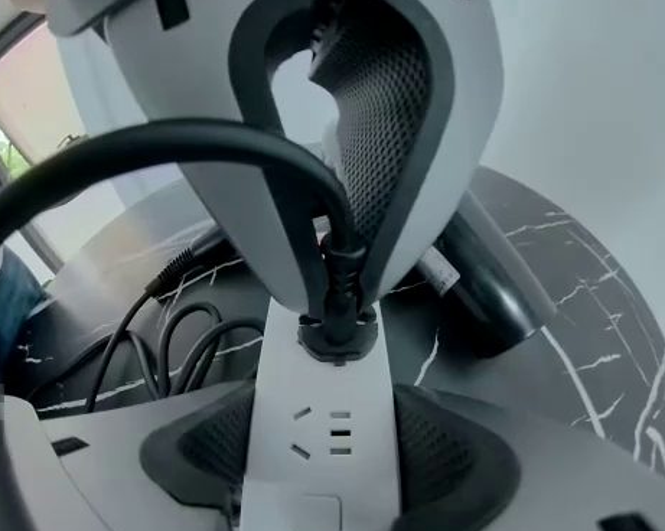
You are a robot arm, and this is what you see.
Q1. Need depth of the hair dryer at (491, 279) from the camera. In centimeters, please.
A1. about 9.1 centimeters

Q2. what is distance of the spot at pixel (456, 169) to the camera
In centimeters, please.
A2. about 6.4 centimeters

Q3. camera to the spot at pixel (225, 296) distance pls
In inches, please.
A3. about 6.0 inches

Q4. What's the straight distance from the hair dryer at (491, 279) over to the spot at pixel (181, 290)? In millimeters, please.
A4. about 213 millimeters

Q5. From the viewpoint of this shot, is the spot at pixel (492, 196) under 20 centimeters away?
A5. no

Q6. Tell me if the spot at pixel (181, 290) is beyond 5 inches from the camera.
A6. yes

